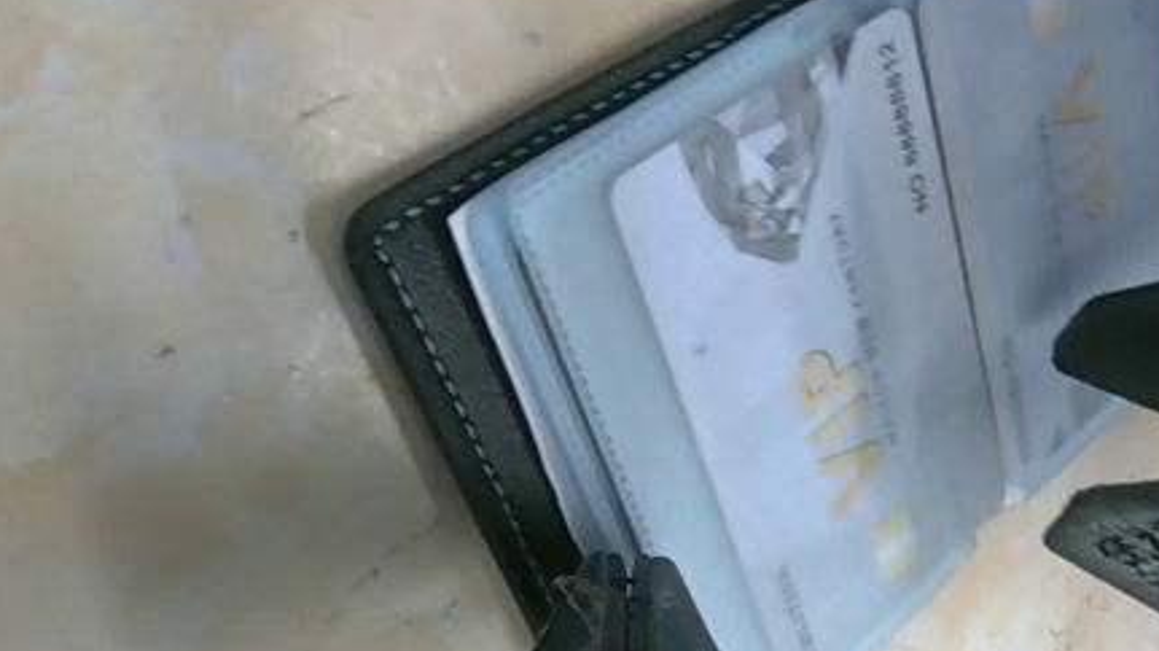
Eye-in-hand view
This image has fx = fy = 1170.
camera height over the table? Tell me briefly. The lens's height over the table is 5 inches.
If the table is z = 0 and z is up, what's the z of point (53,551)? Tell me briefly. Relative to the table, the height of point (53,551) is 0 inches.
